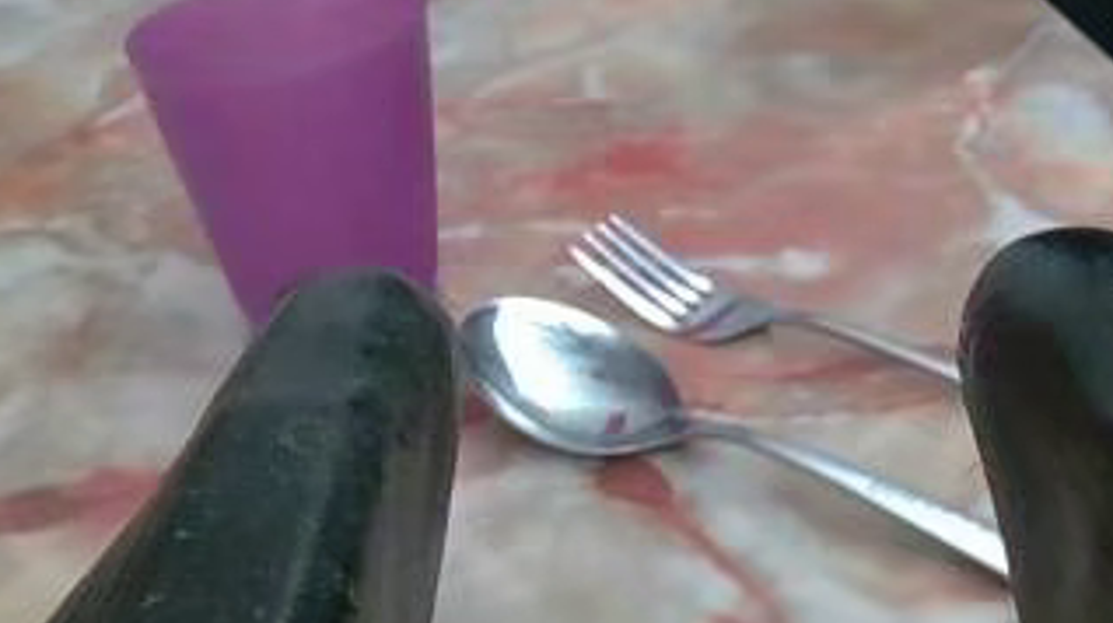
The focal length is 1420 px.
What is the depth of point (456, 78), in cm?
52.2
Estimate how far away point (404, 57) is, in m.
0.343
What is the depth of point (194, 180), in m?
0.348
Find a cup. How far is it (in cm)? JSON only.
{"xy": [292, 89], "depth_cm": 32.5}
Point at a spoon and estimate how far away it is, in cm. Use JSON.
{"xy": [554, 369], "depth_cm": 31.8}
